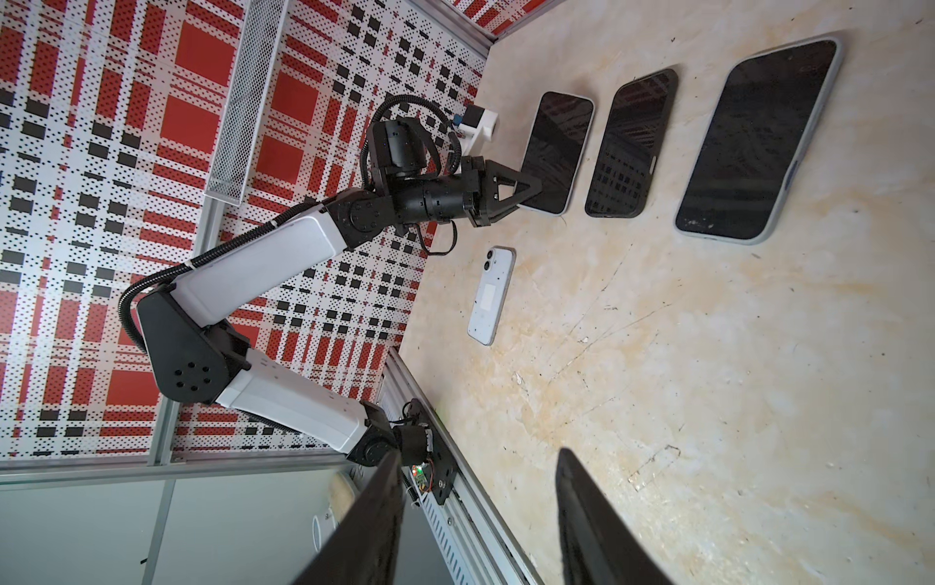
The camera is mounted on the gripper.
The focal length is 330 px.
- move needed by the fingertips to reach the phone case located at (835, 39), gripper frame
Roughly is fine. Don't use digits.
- Twenty-seven centimetres to the right; thirteen centimetres up; twenty-two centimetres forward
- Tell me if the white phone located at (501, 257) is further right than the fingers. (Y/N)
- Y
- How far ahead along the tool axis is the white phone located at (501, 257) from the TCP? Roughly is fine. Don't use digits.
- Forty-three centimetres
